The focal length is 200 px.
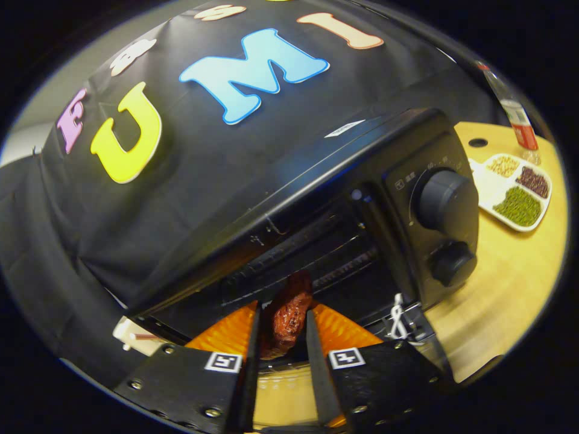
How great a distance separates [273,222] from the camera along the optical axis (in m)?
0.086

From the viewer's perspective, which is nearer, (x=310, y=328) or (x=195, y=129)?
(x=310, y=328)

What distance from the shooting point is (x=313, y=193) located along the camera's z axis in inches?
3.20

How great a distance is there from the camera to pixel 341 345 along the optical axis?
0.250 feet

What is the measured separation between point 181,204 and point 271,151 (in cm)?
29.0

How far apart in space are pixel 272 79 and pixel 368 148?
0.474 meters

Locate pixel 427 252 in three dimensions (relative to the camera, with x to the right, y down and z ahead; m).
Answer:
(0.088, 0.025, 0.098)

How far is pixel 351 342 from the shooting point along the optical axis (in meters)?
0.078

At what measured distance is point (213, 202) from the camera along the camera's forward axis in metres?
0.470

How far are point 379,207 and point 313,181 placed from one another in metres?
0.036

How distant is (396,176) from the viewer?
3.03 inches

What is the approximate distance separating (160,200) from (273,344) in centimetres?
53.2

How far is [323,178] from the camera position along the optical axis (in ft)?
0.261

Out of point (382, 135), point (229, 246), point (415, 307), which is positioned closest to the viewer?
point (382, 135)

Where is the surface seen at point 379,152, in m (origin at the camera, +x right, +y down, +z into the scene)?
(0.038, -0.030, 0.071)

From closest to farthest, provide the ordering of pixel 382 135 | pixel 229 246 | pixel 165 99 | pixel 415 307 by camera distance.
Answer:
pixel 382 135
pixel 229 246
pixel 415 307
pixel 165 99

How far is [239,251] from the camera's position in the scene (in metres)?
0.094

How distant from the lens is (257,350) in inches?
2.99

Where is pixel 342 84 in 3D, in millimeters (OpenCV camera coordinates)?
(139, -376, 366)

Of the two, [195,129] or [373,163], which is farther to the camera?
[195,129]

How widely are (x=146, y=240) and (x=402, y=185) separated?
26.95 inches

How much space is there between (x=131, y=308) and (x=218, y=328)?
0.409ft

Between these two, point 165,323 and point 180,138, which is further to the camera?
point 180,138
